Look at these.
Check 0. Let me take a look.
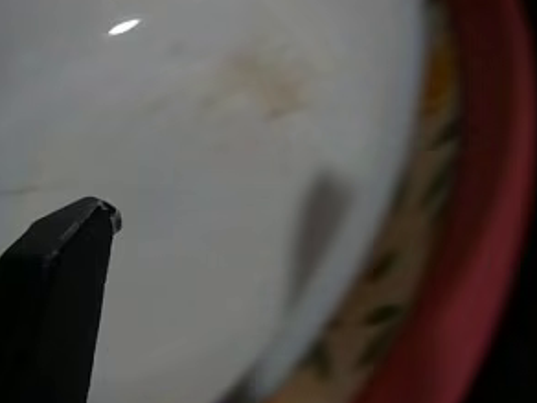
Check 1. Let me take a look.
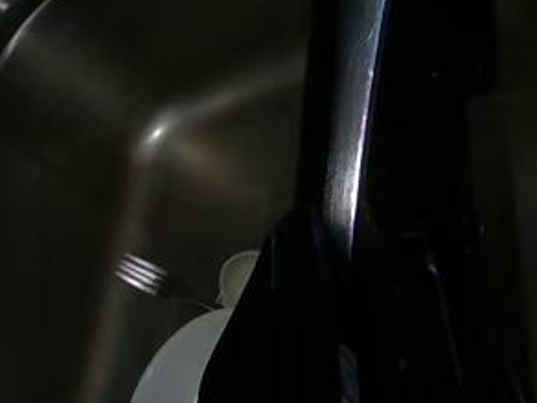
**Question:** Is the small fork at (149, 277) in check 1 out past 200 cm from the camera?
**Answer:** no

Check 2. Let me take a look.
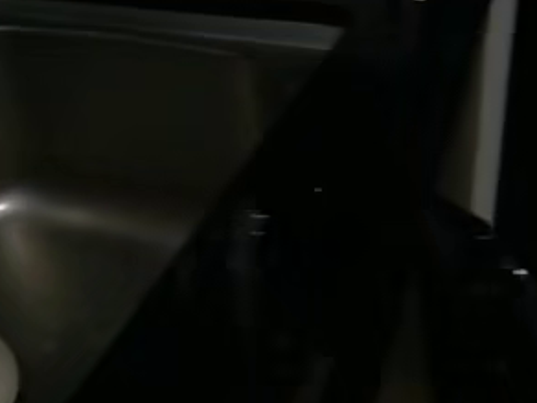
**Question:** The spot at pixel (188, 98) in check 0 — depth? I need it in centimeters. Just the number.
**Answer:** 18

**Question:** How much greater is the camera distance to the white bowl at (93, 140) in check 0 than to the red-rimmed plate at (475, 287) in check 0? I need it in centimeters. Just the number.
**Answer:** 7

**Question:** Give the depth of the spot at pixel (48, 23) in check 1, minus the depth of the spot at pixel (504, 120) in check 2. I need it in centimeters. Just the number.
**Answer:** -19

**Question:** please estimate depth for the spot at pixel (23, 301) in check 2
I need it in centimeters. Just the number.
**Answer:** 61

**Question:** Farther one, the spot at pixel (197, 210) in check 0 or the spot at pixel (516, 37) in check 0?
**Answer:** spot at pixel (197, 210) in check 0

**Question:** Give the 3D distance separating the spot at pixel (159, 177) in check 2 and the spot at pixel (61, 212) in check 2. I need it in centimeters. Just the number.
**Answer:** 10

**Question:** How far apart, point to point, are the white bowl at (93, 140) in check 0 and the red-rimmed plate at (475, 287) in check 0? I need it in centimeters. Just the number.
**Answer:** 11

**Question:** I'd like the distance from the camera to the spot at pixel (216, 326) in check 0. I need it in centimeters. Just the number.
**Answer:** 16

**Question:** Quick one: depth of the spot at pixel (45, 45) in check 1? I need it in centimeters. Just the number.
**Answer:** 63

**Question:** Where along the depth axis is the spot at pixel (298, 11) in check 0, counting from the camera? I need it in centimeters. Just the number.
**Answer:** 16

